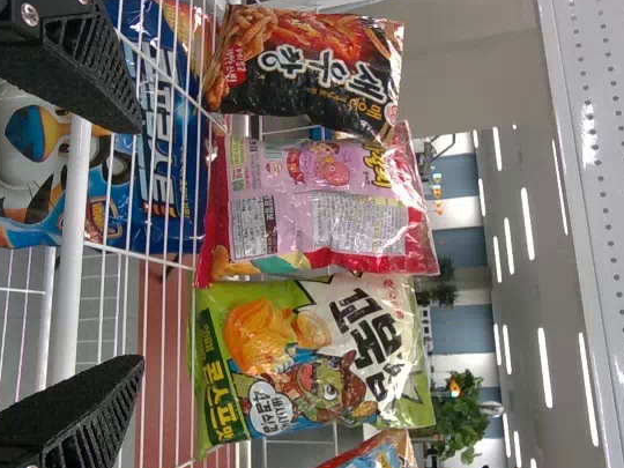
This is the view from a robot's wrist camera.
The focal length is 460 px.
Of the spot at pixel x=142, y=176 and the spot at pixel x=80, y=178, the one with the larger depth is the spot at pixel x=142, y=176.
From the look of it, the spot at pixel x=166, y=155 is forty-seven centimetres from the camera.
The distance from the camera to the spot at pixel x=504, y=109 is one hundred ninety-seven centimetres.
Measured in 3D, the distance from the spot at pixel x=504, y=109 to the spot at pixel x=280, y=245 is one hundred eighty-eight centimetres.
From the spot at pixel x=454, y=42 to the spot at pixel x=166, y=155 it is one hundred forty-two centimetres.
